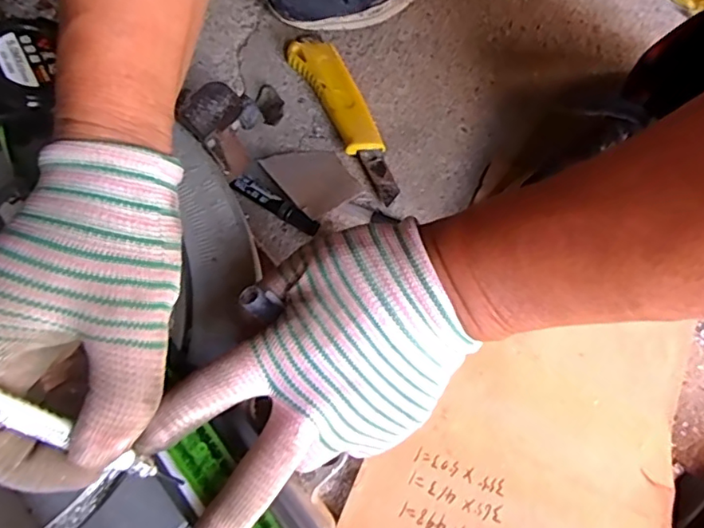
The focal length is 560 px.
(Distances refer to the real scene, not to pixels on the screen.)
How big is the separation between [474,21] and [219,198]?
12.76 inches

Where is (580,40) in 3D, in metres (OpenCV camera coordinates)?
(0.210, -0.206, 0.524)

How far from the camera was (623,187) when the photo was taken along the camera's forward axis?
21.4cm

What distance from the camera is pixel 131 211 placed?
214 mm

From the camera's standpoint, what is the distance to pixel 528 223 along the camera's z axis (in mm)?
239

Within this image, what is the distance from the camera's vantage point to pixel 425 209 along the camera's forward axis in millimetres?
457

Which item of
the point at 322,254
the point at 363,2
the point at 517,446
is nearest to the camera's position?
the point at 322,254

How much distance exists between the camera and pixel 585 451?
14.70 inches

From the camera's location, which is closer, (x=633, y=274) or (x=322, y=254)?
(x=633, y=274)

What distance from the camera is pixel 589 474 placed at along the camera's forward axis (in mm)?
363

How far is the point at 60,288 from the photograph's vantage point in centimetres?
20.2

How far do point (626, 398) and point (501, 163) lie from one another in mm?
203

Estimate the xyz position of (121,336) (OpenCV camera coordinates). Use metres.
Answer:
(-0.088, 0.027, 0.208)

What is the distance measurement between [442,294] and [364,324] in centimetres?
4.0

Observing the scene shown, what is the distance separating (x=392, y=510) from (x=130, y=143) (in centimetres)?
24.7

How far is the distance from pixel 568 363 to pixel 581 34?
1.021 ft

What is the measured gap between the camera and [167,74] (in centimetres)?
23.4

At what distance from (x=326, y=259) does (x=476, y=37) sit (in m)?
0.342

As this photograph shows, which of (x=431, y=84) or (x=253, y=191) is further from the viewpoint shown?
(x=431, y=84)

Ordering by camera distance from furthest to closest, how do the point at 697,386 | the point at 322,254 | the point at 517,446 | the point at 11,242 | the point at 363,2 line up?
the point at 363,2 > the point at 697,386 > the point at 517,446 > the point at 322,254 > the point at 11,242

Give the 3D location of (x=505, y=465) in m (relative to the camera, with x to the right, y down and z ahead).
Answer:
(0.095, 0.126, 0.353)

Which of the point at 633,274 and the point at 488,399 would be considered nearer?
the point at 633,274

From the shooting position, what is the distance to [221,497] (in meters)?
0.252
